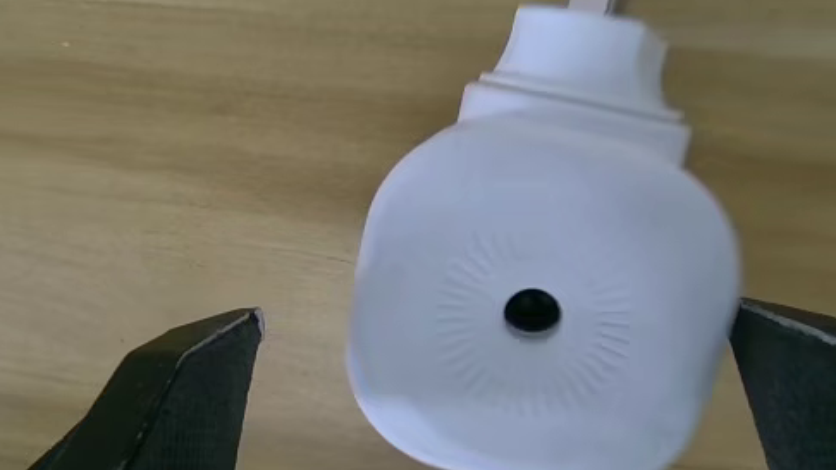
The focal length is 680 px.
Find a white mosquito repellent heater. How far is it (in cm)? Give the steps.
Position in the image: (546, 295)
Edges: (406, 157), (736, 243)
Size in the image = sqrt((736 - 406)**2 + (243 - 157)**2) = 341 px
Actual size ~ 4.8 cm
Depth = focal length * actual size / size in the image = 680 * 4.8 / 341 = 9.6 cm
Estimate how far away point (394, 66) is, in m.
0.131
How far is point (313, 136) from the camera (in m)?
0.138
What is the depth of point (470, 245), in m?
0.091
